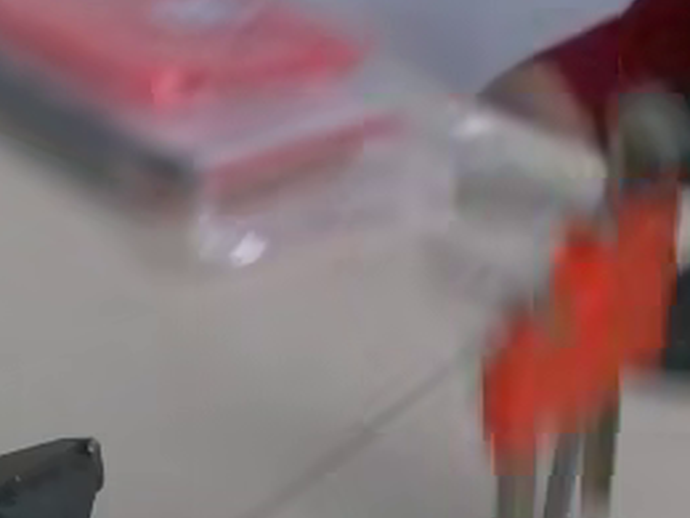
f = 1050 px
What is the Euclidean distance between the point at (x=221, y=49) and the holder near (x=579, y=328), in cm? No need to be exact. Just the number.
43
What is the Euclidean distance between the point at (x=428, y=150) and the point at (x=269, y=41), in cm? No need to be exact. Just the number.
10
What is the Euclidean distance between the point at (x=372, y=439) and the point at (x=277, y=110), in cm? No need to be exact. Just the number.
21
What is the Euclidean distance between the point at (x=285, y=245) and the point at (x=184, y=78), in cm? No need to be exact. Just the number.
9
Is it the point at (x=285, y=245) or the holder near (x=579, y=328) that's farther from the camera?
point at (x=285, y=245)
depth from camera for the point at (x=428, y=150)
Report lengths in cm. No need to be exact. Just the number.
59
